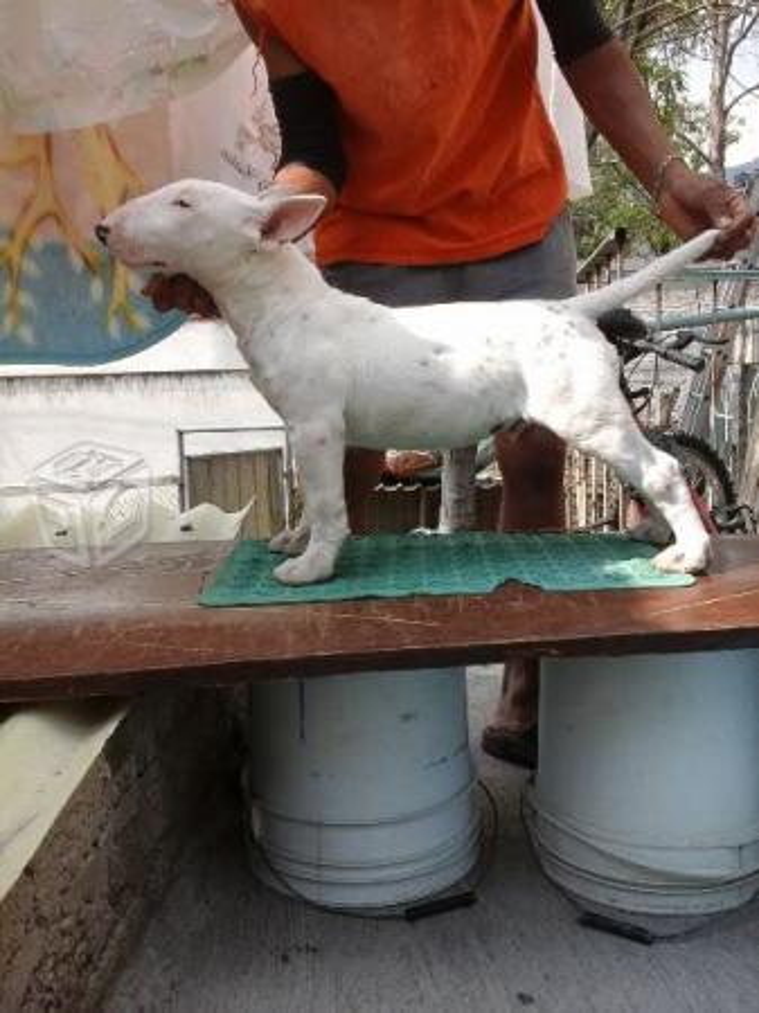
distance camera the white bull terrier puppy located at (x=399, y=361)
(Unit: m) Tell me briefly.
Looks like 1.86 m.
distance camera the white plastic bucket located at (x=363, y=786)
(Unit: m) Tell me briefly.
Looks like 1.81 m.
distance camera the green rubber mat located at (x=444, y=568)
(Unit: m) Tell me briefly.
Looks like 1.96 m.
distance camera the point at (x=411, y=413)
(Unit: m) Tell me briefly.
Looks like 1.88 m.
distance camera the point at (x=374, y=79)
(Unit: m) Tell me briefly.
Looks like 2.03 m.
